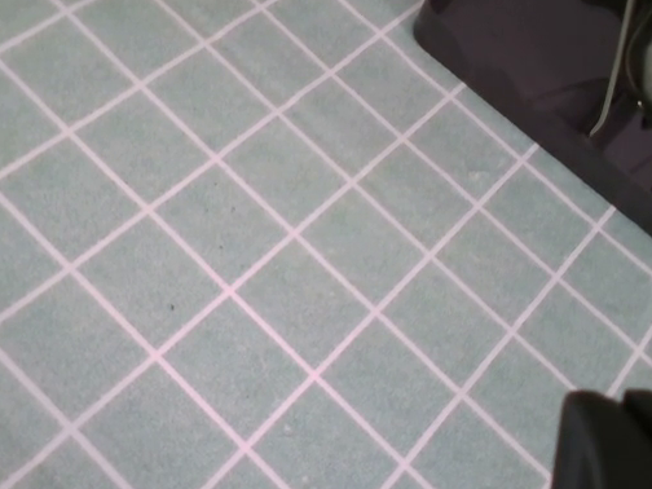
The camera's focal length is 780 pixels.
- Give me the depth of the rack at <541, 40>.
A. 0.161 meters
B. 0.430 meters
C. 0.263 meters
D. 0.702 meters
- B.
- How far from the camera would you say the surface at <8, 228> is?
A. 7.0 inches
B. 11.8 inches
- B.
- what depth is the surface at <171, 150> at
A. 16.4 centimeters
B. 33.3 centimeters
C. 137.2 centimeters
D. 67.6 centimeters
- B.
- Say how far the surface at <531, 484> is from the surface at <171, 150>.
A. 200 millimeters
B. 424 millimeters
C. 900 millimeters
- A.
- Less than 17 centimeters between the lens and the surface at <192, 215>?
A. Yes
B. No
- B.
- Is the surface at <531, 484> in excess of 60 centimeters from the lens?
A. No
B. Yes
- A.
